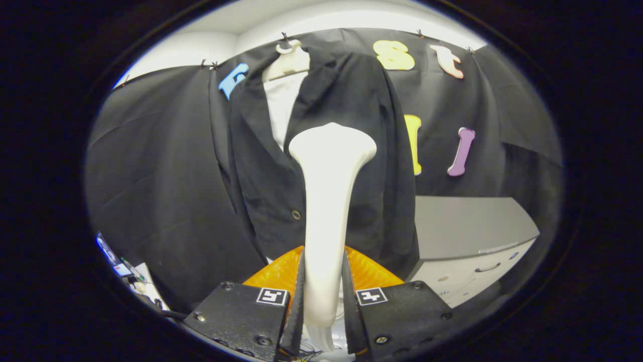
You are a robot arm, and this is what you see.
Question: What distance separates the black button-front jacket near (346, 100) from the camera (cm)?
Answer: approximately 25.2 centimeters

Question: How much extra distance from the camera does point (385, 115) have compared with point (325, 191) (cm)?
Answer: approximately 12.6 centimeters

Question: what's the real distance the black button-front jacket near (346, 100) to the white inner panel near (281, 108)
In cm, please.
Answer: approximately 13.8 centimeters

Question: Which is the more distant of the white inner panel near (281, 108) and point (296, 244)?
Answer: point (296, 244)

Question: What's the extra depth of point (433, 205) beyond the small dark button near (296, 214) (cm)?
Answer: approximately 6.6 centimeters

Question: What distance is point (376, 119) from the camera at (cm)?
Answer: approximately 25.7 centimeters

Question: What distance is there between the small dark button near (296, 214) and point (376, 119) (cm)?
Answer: approximately 27.3 centimeters

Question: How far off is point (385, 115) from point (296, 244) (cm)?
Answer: approximately 37.3 centimeters

